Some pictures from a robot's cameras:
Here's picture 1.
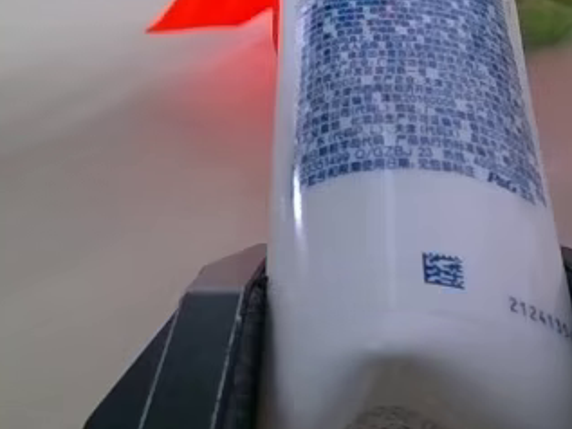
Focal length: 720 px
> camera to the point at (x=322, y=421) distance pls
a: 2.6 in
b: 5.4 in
a
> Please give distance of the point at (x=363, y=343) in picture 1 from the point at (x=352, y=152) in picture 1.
0.9 in
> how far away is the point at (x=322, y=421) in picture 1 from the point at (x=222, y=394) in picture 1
0.4 in
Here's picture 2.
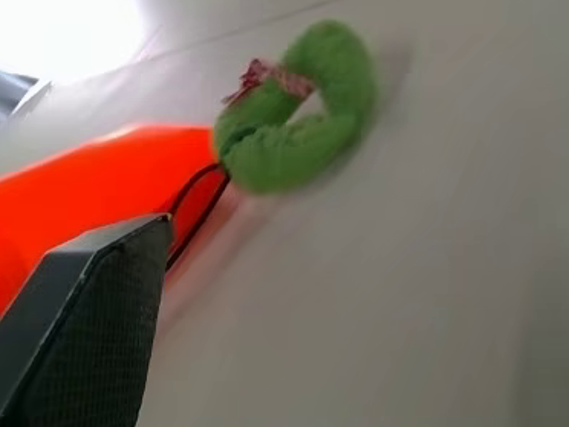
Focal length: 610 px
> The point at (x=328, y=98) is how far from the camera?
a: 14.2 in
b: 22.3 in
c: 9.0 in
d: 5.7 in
c
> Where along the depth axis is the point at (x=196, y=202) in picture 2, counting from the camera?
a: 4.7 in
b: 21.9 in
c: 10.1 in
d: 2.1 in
c
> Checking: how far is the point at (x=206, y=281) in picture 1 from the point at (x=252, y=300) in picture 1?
0.2 in
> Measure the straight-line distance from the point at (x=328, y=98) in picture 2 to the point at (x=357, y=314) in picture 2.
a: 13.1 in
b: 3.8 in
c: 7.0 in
b
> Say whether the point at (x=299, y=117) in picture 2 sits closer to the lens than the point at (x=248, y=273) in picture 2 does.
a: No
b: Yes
a
